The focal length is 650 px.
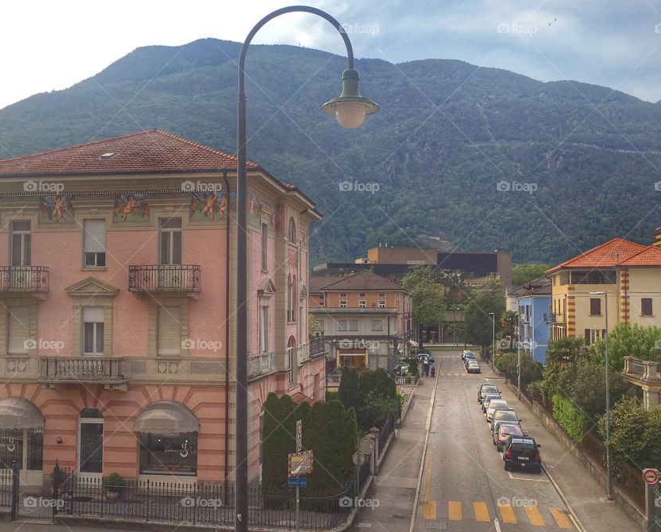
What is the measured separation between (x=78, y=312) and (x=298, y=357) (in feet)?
37.5

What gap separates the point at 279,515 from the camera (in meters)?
20.9

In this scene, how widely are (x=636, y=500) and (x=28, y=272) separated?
23.6m

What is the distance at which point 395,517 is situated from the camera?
74.0 feet

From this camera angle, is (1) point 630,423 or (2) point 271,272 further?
(2) point 271,272

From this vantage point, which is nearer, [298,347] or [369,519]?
[369,519]

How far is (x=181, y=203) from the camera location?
24.3 metres

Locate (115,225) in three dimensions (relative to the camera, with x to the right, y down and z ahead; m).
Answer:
(-8.18, -1.55, 24.73)

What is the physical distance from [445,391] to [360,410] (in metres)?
27.4

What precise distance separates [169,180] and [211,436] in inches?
374

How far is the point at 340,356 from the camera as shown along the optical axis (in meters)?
74.7

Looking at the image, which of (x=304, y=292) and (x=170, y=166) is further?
(x=304, y=292)

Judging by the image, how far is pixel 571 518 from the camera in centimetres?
2297

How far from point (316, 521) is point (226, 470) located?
14.4ft

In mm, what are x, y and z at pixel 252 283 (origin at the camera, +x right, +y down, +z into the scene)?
(-3100, 705, 25866)

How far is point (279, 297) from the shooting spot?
99.2 ft

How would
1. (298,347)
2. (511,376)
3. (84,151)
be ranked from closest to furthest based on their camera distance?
(84,151)
(298,347)
(511,376)

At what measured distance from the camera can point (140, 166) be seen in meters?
24.2

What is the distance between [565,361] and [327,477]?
27.5m

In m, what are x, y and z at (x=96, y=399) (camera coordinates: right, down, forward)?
(-8.70, 4.94, 24.30)

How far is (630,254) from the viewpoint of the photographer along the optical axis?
5110 centimetres

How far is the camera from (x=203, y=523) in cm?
2030

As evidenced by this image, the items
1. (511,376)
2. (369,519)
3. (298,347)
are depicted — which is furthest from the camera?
(511,376)
